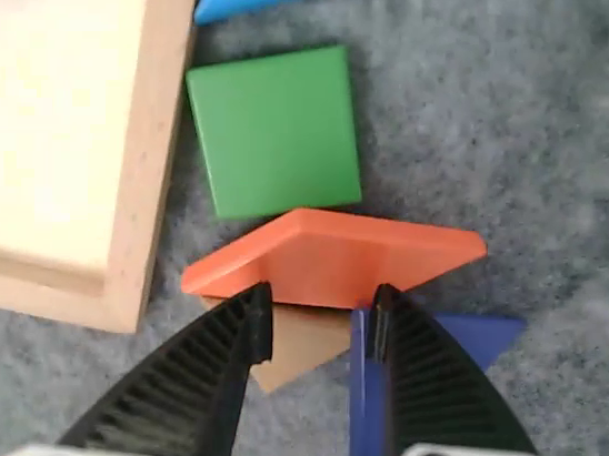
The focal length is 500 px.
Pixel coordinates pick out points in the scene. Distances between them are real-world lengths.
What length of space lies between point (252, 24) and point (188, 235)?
0.180ft

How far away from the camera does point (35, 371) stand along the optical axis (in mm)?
146

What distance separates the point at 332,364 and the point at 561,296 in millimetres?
65

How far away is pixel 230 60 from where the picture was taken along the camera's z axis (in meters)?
0.117

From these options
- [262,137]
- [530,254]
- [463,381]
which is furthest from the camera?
[530,254]

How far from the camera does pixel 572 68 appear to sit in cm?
11.9

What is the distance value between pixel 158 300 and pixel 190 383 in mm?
52

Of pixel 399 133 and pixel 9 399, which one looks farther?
pixel 9 399

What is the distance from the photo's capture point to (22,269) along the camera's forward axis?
130 mm

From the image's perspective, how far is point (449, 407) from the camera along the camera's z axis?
8.7cm

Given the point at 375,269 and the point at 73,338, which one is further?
the point at 73,338

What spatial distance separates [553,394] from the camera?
149 millimetres

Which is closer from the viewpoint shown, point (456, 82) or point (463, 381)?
point (463, 381)

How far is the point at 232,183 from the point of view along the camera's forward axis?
0.389 feet

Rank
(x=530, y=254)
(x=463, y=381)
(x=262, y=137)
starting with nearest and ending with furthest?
(x=463, y=381), (x=262, y=137), (x=530, y=254)

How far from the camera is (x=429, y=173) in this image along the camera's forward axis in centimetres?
12.8

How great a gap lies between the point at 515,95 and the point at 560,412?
0.094 m

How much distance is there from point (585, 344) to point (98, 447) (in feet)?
0.420

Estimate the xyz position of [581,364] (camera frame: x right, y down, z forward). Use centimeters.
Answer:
(7.8, 3.9, 14.6)

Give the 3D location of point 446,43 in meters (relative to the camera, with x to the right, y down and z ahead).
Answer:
(0.033, -0.043, 0.117)

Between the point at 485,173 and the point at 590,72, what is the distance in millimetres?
33

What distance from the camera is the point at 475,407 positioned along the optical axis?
86 mm

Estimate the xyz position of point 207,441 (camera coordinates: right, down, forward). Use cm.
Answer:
(-1.5, 3.4, 8.1)
